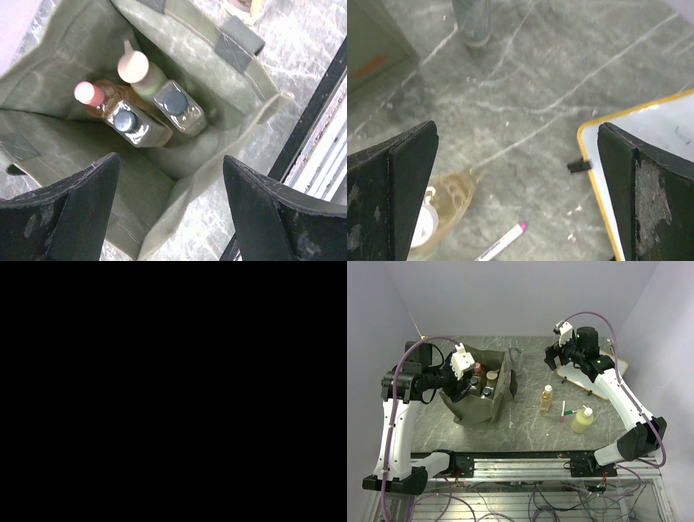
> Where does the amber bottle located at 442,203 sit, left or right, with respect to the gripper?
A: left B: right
A
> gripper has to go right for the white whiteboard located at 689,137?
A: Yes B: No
A
